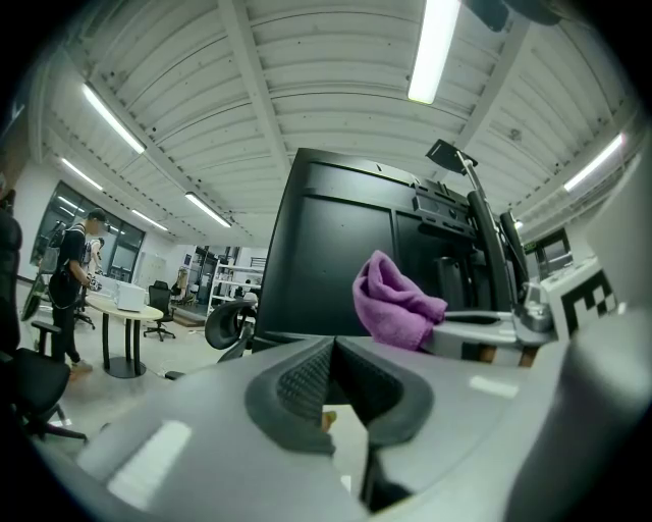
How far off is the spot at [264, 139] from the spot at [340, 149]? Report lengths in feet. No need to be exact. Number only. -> 3
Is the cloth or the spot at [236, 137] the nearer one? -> cloth
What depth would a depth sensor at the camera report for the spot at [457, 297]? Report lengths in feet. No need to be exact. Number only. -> 1
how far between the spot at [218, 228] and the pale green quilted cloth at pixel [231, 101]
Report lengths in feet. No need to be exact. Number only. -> Not visible.
